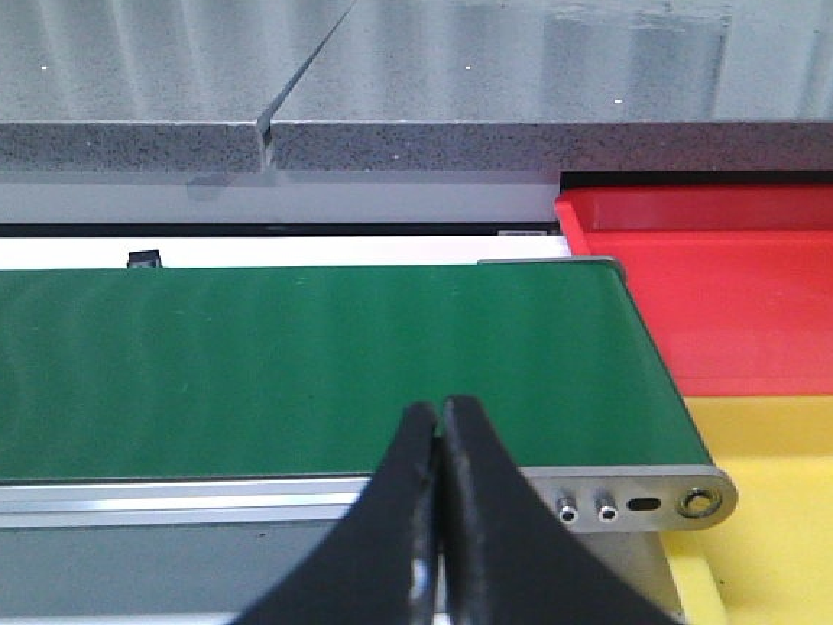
If someone accidentally deleted half the image and the part of the red plastic tray at 768,288 survived, which half went, right or left?
=> left
Pushing the yellow plastic tray at 810,549 from its left side in the image, would it travel toward the middle or the edge of the photo?
=> the edge
Someone directly in front of the camera, looking back at it, wants to face the red plastic tray at 768,288. Should they turn left or right?
=> left
